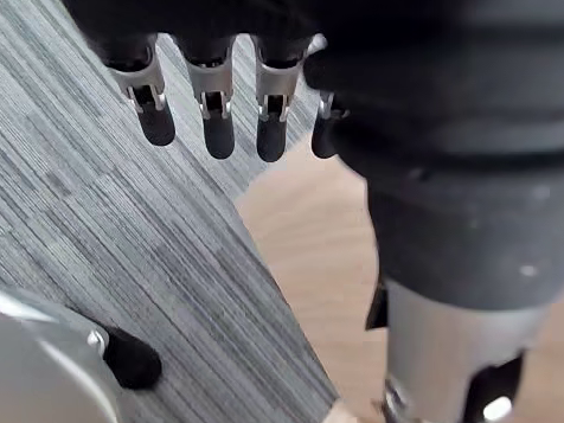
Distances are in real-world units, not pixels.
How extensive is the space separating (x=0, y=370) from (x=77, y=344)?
0.311 ft

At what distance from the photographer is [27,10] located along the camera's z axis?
0.60 meters

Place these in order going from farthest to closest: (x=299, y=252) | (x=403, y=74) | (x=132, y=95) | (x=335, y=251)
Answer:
(x=299, y=252) → (x=335, y=251) → (x=132, y=95) → (x=403, y=74)

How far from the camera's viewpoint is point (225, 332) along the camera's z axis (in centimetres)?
60.8

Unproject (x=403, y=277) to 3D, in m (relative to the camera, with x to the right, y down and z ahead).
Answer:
(0.021, 0.012, 0.064)

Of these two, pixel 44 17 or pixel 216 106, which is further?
pixel 44 17

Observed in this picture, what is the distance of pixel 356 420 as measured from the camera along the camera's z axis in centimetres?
62.2

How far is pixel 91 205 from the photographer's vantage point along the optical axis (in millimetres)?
564

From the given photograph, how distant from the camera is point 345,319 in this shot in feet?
1.71

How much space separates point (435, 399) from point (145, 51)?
0.414 feet

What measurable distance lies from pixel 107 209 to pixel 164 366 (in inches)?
10.59

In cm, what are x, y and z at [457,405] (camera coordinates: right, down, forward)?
(3.4, 3.8, 7.2)

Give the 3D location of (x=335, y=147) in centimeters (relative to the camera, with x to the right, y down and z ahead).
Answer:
(0.9, -1.1, 6.2)

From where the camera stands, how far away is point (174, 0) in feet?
0.21

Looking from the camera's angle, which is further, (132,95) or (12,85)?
(12,85)

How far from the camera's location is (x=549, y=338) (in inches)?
12.46

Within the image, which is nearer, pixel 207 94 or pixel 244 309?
pixel 207 94

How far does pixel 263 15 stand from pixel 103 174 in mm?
600

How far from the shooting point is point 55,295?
50.5 cm

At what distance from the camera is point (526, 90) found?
4.3 centimetres

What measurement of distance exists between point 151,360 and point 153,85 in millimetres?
504

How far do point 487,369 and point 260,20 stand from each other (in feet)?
0.25

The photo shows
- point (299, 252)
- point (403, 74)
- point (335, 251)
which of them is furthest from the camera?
point (299, 252)
